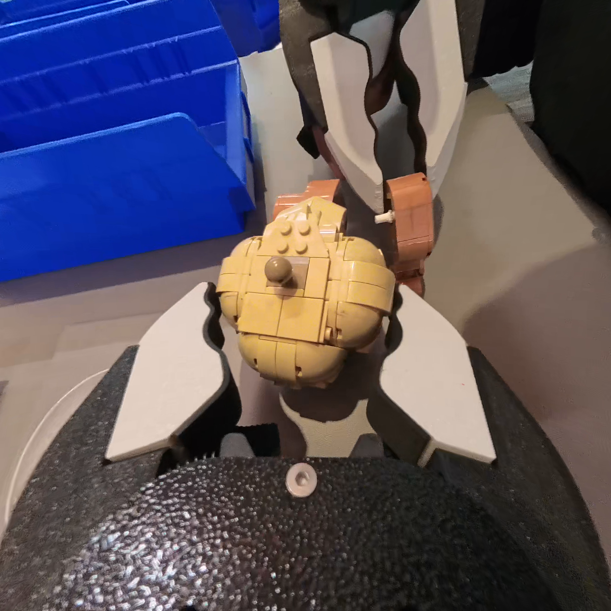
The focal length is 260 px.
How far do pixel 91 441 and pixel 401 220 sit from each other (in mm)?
148

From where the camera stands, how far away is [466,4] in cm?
11.9

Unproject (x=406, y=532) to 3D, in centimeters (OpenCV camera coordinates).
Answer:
(1.7, 3.8, 4.3)

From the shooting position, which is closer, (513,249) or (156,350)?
(156,350)

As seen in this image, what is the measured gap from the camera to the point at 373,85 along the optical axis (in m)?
0.167

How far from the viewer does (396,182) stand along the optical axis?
137mm

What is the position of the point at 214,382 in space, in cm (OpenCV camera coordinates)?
(-2.6, 2.2, 7.2)

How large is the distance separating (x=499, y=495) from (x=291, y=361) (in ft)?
0.216

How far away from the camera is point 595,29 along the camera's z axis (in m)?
0.170

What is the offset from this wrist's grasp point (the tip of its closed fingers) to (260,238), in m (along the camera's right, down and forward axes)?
(-0.020, -0.019, -0.025)

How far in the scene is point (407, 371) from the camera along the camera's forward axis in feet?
0.251

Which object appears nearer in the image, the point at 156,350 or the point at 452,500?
the point at 452,500

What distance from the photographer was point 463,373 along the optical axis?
76 millimetres

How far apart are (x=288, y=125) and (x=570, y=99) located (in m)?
0.250

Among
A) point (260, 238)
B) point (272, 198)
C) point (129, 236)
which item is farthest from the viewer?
point (272, 198)

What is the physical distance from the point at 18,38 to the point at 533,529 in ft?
1.518

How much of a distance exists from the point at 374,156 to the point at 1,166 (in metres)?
0.207

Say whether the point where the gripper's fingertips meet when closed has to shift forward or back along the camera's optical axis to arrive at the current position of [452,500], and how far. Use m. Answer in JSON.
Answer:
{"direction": "back", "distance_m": 0.096}

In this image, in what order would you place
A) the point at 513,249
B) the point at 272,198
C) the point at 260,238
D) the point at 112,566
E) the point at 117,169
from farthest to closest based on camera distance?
the point at 272,198, the point at 513,249, the point at 117,169, the point at 260,238, the point at 112,566

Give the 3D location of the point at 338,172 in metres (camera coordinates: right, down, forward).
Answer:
(0.024, -0.096, 0.185)

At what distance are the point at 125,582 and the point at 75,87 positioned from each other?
1.366 ft

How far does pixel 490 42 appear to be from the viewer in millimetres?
250

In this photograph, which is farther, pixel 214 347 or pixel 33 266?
pixel 33 266

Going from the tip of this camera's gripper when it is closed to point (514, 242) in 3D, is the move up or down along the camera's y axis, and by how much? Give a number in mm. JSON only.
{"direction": "up", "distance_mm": 35}

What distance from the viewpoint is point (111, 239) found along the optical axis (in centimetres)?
21.0

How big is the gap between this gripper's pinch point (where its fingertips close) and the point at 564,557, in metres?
0.121

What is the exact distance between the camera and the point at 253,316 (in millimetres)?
102
